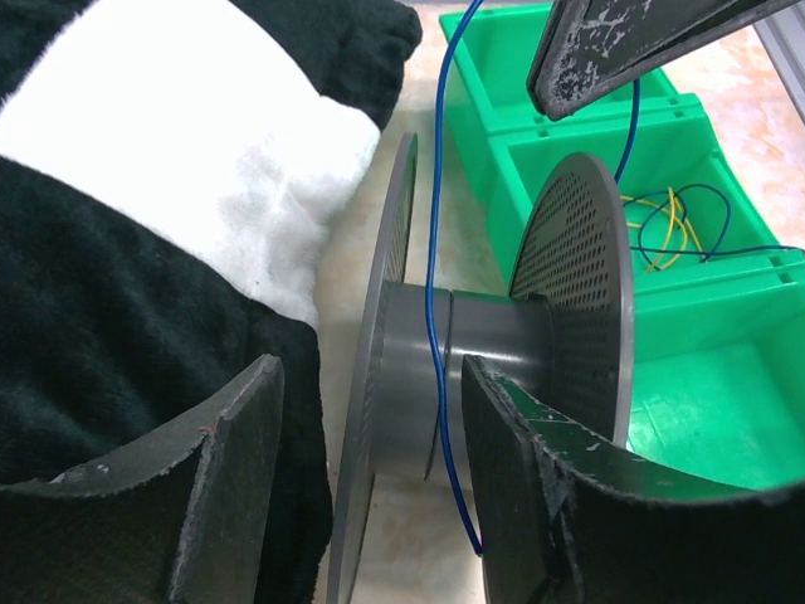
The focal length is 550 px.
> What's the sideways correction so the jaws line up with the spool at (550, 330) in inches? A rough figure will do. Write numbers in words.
Three inches right.
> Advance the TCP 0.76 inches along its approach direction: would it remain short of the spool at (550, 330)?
Yes.
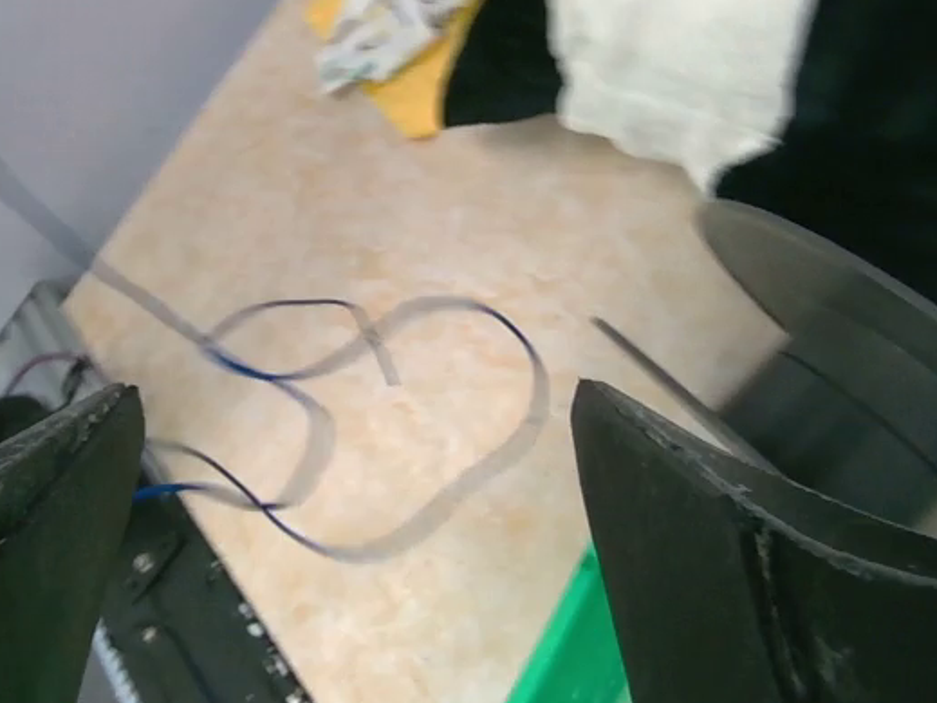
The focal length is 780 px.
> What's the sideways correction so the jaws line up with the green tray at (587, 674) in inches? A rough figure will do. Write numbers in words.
Four inches right.
